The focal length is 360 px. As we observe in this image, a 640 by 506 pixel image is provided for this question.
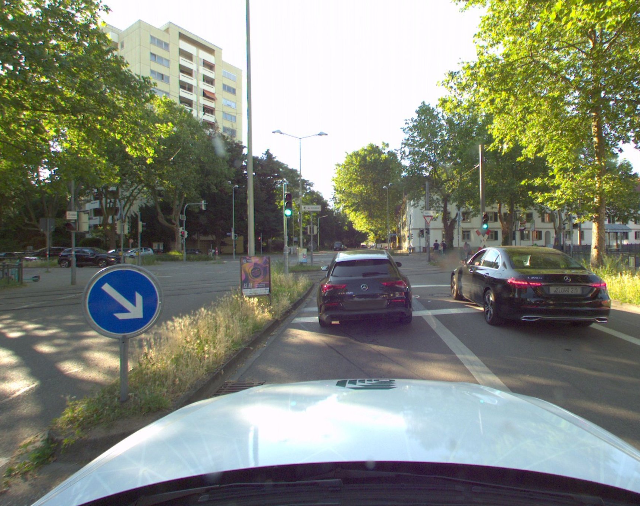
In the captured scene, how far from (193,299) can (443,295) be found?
7.34 meters

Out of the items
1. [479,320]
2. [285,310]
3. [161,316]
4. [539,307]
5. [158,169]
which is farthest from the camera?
[158,169]

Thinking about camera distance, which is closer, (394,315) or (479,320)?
(394,315)

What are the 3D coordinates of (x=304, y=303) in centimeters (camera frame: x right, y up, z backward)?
(-37, -138, -1008)

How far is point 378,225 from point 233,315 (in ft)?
191

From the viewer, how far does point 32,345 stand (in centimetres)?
664

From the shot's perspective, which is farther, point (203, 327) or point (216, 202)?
point (216, 202)

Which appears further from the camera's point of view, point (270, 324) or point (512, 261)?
point (270, 324)

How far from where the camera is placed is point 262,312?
295 inches

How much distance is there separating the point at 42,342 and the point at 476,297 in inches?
318

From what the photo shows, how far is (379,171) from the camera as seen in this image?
60.3m

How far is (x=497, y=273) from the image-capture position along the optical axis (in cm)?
620

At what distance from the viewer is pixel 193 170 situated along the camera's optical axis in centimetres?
4518

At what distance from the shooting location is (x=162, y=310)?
3668mm

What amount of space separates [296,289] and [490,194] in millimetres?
29887

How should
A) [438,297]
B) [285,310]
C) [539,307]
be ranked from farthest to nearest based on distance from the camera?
[438,297], [285,310], [539,307]

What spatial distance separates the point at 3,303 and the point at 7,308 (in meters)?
1.51

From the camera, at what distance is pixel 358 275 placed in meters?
6.15

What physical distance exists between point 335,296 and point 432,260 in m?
26.9

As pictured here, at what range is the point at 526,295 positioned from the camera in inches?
210

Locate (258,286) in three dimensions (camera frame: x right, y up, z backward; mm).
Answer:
(-1333, -749, -8399)

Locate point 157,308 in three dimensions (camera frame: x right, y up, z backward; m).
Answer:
(-1.50, -0.51, -3.63)

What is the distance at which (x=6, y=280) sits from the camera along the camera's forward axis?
54.2 ft
